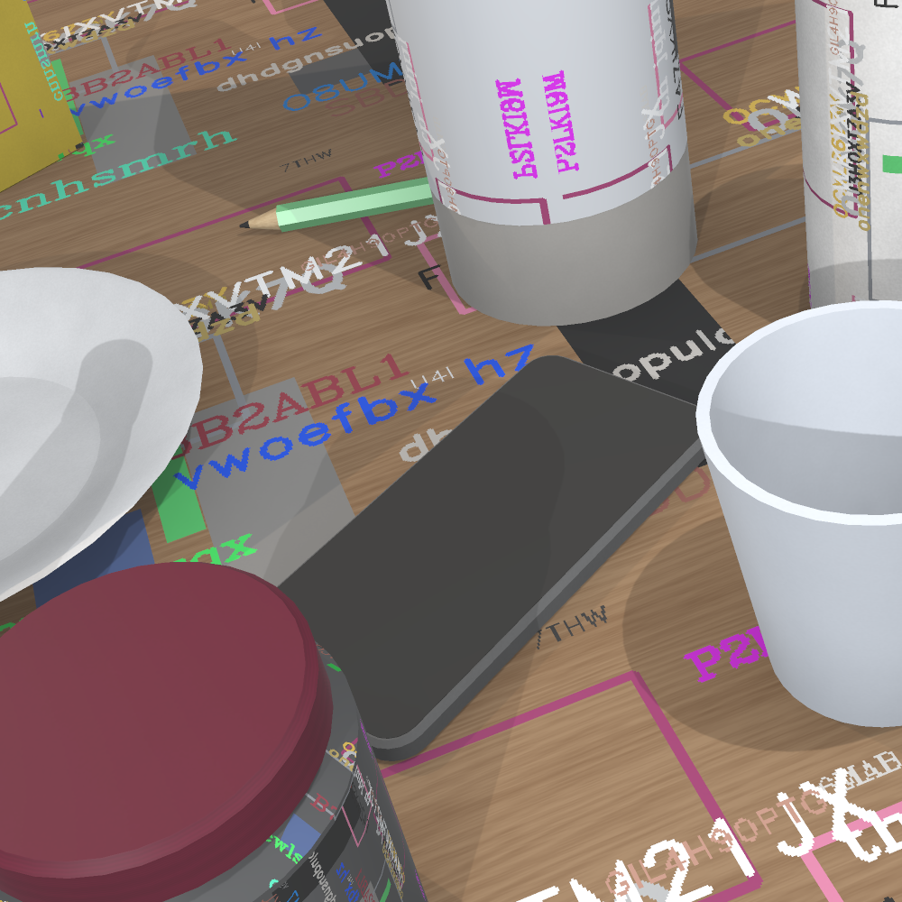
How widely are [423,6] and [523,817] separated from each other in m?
0.233

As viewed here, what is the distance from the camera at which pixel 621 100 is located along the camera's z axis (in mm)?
456

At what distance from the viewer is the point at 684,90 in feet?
1.985

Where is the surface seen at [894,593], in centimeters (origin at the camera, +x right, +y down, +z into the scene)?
(9.3, 3.0, 31.8)

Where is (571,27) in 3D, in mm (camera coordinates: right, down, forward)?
(35, -122, 436)

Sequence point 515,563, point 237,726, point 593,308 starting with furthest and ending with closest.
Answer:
point 593,308
point 515,563
point 237,726

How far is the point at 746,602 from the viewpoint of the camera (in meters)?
0.397

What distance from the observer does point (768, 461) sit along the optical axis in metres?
0.368

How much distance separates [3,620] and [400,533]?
0.122m

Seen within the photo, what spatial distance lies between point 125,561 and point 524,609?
13.1cm

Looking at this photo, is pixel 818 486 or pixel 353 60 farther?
pixel 353 60

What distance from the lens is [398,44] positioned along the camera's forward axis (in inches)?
18.54

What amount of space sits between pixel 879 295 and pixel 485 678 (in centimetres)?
16.0

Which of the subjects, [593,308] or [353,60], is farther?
[353,60]

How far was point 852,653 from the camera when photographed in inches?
13.30

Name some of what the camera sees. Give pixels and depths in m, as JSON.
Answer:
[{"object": "phone", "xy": [488, 540], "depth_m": 0.421}]

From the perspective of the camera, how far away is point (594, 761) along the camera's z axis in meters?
0.368

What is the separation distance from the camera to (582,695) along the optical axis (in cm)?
38.4
